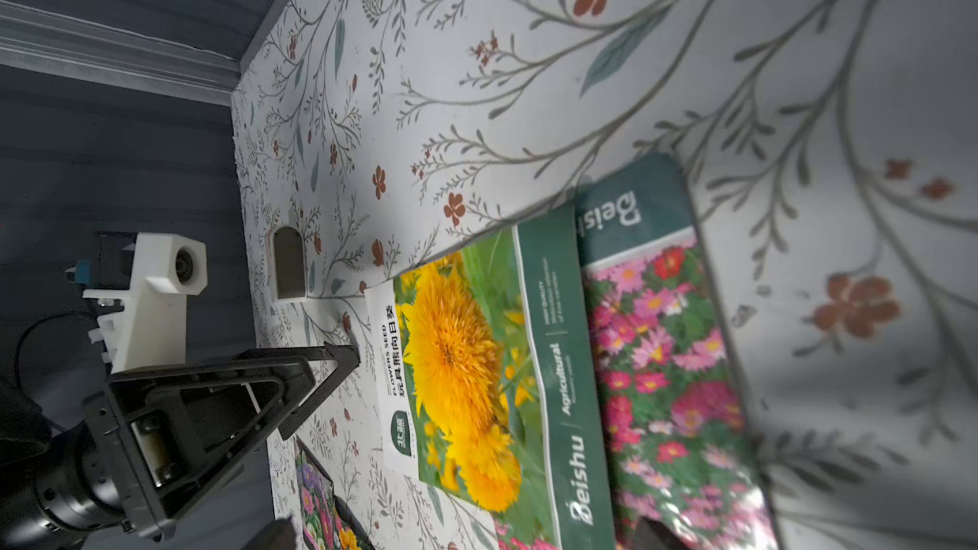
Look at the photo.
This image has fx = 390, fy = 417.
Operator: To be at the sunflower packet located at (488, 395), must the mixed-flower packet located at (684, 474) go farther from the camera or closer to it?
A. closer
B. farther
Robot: B. farther
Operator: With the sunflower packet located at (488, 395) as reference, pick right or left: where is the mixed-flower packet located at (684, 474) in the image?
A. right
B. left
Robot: A. right
